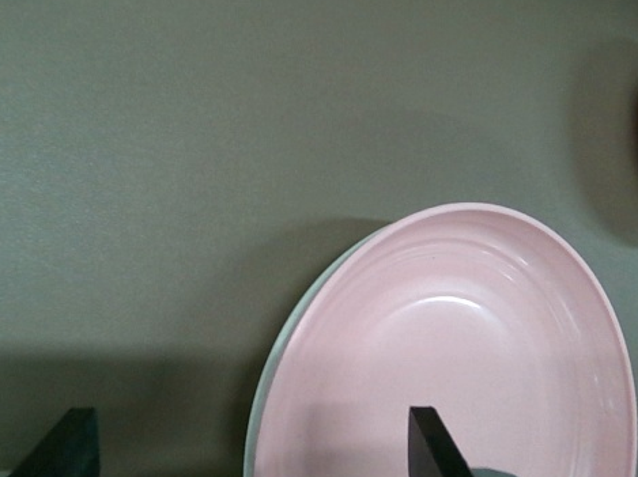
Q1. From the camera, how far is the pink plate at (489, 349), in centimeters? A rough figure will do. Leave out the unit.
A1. 25

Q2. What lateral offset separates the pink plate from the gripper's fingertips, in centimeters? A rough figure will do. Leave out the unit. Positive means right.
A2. +11

